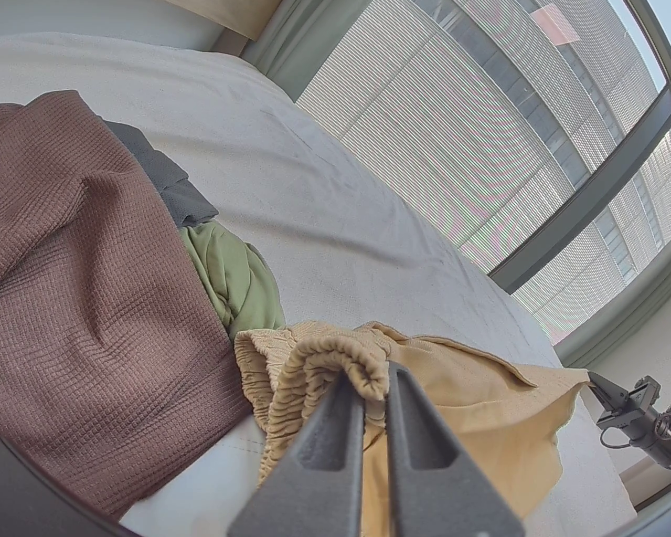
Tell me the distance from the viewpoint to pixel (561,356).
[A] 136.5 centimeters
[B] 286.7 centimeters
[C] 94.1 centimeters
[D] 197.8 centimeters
A
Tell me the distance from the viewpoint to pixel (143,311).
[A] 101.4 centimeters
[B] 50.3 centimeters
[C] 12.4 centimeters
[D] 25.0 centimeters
C
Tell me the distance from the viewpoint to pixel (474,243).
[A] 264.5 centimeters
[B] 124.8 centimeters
B
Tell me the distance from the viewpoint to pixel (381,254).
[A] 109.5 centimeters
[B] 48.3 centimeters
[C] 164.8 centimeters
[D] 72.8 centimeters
B
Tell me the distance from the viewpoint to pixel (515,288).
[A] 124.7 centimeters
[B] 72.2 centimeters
A
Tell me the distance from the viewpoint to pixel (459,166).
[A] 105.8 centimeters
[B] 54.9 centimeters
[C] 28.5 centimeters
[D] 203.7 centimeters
A
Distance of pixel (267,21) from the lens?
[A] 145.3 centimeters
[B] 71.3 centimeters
B
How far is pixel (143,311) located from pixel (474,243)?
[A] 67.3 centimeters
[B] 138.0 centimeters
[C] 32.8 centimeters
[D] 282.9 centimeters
B
